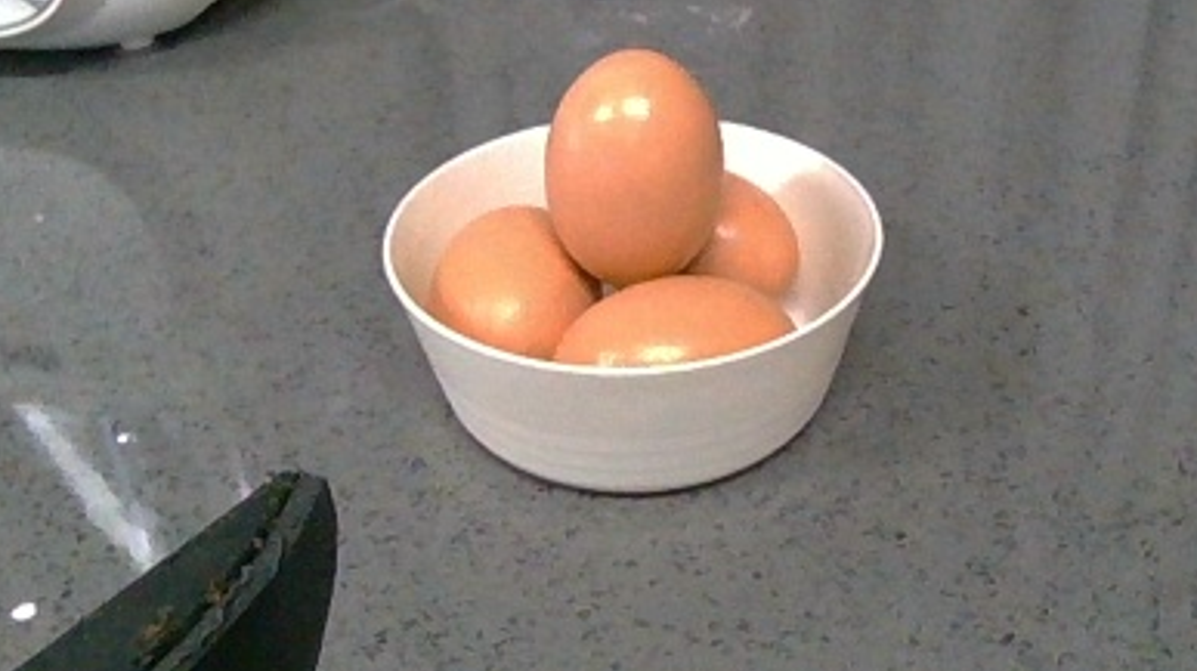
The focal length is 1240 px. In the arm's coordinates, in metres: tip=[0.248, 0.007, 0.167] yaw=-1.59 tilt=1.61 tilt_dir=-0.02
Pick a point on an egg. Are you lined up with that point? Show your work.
Egg: pixel (635, 165)
Where the gripper would land, going straight down: below the picture
Gap right in the picture ≈ -0.026 m
Gap up in the picture ≈ 0.176 m
Picture right, in the arm's axes = (cos(yaw), sin(yaw)) = (cos(-1.59), sin(-1.59)) = (-0.019, -1.000)
Picture up, in the arm's axes = (-sin(yaw), cos(yaw)) = (1.000, -0.019)
Move = gap right × picture right + gap up × picture up = -0.026 × (-0.019, -1.000) + 0.176 × (1.000, -0.019) = (0.176, 0.023) m
Target = tip + move = (0.248, 0.007) + (0.176, 0.023) = (0.424, 0.030) m
Distance to move = √(0.176² + 0.023²) = 0.177 m
Lined up (within 0.02 m)? 0.177 ≥ 0.02, so no
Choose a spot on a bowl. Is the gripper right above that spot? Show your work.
Bowl: pixel (635, 412)
Where the gripper would land, going straight down: below the picture
Gap right in the picture ≈ -0.027 m
Gap up in the picture ≈ 0.133 m
Picture right, in the arm's axes = (cos(yaw), sin(yaw)) = (cos(-1.59), sin(-1.59)) = (-0.019, -1.000)
Picture up, in the arm's axes = (-sin(yaw), cos(yaw)) = (1.000, -0.019)
Move = gap right × picture right + gap up × picture up = -0.027 × (-0.019, -1.000) + 0.133 × (1.000, -0.019) = (0.134, 0.024) m
Target = tip + move = (0.248, 0.007) + (0.134, 0.024) = (0.382, 0.031) m
Distance to move = √(0.134² + 0.024²) = 0.136 m
Lined up (within 0.02 m)? 0.136 ≥ 0.02, so no
